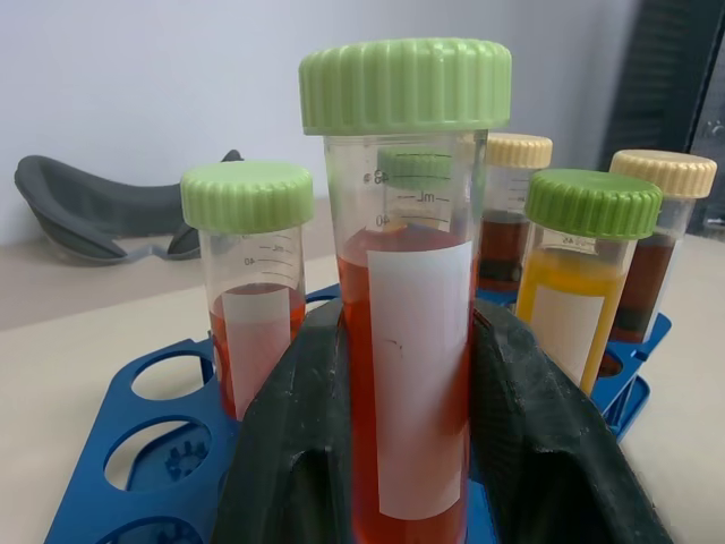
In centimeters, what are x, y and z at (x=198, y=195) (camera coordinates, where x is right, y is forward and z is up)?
(-4.5, 12.4, 2.2)

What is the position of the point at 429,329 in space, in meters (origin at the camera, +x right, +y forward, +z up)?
(0.011, 0.075, -0.009)

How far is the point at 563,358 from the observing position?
0.14 metres

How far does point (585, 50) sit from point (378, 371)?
37.72 inches

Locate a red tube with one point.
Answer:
(410, 375)

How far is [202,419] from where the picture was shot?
152 millimetres

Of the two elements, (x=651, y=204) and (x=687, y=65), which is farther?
(x=687, y=65)

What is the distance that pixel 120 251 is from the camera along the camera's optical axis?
38.9 cm

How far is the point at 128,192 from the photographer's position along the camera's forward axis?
1.460 feet

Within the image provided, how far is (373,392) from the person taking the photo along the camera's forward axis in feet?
0.27

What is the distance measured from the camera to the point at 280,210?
0.13 m

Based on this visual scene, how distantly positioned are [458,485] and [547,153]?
6.82 inches

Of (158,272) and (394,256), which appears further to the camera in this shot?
(158,272)

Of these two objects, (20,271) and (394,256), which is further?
(20,271)

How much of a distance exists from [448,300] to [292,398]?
0.03 m

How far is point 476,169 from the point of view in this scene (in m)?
0.07

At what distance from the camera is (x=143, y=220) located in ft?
1.47
